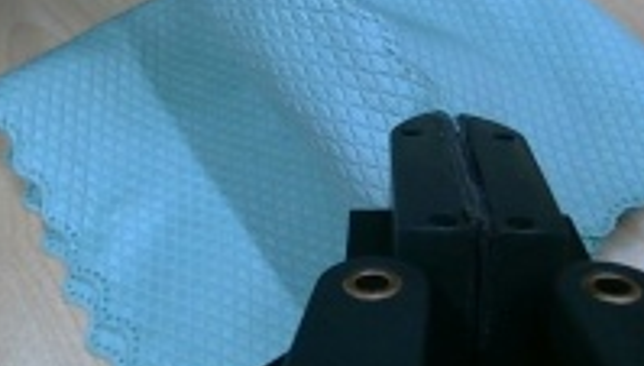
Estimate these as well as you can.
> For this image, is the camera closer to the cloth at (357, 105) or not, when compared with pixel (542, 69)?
yes
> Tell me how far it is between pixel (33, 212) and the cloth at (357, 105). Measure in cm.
8.6 centimetres
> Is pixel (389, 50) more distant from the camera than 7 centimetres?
yes
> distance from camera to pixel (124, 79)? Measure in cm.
18.0 centimetres
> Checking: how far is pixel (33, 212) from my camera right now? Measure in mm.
167 millimetres
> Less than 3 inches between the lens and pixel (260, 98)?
no
